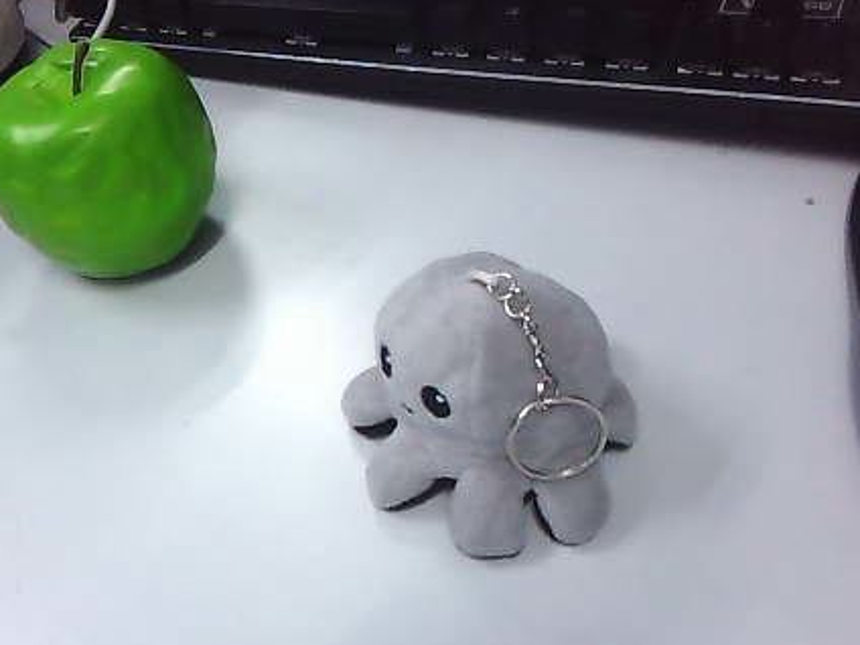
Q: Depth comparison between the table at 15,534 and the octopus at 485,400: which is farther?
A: The table.
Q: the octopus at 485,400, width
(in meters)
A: Roughly 0.064 meters.
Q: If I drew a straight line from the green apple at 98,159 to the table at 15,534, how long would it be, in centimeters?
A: Roughly 12.0 centimeters.
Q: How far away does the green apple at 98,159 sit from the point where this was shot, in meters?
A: Roughly 0.299 meters.
